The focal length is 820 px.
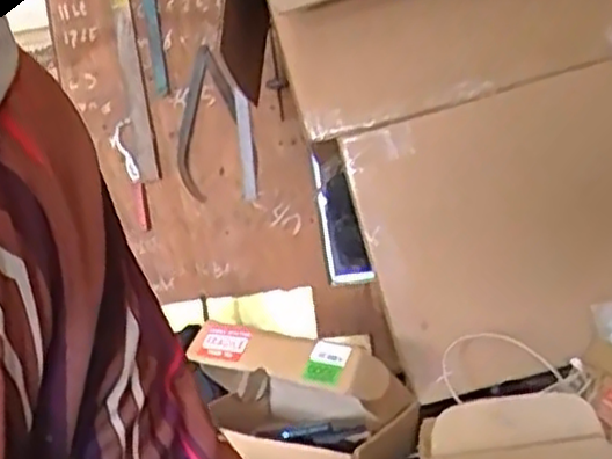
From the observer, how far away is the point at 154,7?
6.044ft

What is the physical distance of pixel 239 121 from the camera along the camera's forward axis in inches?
73.98

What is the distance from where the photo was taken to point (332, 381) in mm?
1047

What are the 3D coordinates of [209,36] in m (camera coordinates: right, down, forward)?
(-0.217, -0.434, 1.847)

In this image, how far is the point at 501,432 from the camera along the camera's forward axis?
3.231 feet

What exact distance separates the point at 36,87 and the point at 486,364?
1067 mm

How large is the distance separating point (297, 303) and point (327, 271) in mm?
108

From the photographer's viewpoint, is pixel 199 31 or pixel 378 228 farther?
pixel 199 31

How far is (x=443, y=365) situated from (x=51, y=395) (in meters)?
0.976

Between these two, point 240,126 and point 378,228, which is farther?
point 240,126

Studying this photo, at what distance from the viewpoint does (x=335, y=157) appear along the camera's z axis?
145.6 centimetres

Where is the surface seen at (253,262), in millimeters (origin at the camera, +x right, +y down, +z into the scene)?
(-124, 78, 1936)

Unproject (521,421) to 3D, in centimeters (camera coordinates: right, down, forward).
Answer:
(25.5, 22.7, 98.5)

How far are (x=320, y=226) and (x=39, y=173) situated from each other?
5.602 feet

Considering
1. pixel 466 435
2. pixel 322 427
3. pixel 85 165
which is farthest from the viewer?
pixel 322 427

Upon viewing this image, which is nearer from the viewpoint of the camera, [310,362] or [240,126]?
[310,362]

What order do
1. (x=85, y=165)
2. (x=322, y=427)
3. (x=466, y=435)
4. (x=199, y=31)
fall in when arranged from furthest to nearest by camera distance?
1. (x=199, y=31)
2. (x=322, y=427)
3. (x=466, y=435)
4. (x=85, y=165)

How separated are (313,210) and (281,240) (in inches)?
4.15

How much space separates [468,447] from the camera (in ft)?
3.210

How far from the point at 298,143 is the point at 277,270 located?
30.8 centimetres

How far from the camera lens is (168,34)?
1.852 metres

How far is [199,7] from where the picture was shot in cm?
183.2

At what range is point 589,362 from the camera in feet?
3.614
